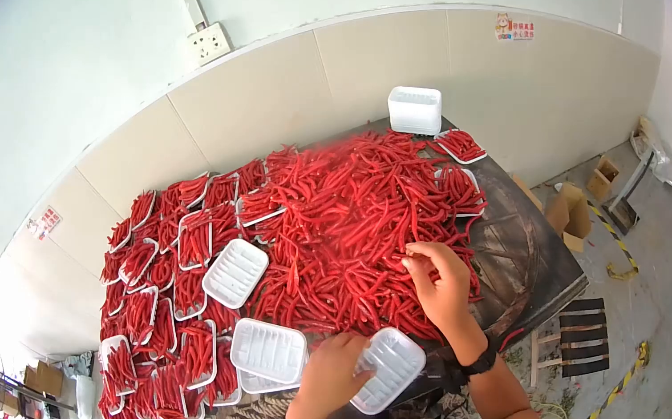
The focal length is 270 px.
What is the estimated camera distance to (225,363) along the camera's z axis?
1.315 feet

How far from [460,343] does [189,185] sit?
0.711 metres

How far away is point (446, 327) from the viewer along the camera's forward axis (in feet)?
0.989

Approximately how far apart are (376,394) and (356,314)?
0.456 feet

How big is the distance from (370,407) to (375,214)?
1.072ft

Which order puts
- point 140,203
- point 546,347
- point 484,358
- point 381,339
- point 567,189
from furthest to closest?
point 567,189 → point 546,347 → point 140,203 → point 381,339 → point 484,358

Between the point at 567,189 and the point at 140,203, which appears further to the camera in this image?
the point at 567,189

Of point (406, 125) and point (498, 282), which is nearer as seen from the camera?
point (498, 282)

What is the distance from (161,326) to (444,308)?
21.00 inches

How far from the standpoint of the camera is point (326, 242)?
0.513m

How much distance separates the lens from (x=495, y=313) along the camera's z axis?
39.1cm

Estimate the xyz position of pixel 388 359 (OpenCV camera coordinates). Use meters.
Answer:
(0.084, 0.238, 0.383)

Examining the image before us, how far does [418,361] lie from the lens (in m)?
0.359

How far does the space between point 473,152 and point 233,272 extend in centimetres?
61.8

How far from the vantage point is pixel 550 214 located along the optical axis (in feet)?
3.905

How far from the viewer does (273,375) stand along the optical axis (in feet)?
1.296

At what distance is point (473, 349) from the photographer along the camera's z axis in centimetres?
29.2

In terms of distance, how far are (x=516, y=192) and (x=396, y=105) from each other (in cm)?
36.9

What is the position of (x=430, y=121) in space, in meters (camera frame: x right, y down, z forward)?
(0.247, -0.238, 0.672)

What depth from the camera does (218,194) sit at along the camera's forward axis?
66.2 centimetres

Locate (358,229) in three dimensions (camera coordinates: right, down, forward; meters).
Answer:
(0.040, 0.035, 0.490)

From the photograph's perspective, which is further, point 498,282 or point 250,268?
point 250,268

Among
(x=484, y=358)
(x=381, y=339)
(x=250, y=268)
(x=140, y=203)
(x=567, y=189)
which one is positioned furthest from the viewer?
(x=567, y=189)
